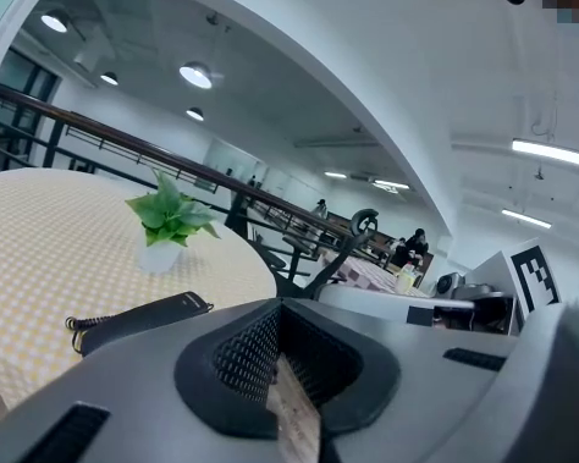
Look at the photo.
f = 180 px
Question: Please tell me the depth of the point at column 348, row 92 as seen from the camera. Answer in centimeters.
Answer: 134.2

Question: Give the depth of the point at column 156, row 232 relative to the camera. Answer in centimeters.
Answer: 30.4

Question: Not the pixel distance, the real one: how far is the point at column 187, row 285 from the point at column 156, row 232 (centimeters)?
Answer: 13.9

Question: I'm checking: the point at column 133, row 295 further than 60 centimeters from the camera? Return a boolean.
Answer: false

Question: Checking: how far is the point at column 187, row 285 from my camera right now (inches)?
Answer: 14.8

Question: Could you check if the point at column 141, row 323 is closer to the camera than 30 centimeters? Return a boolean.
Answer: true

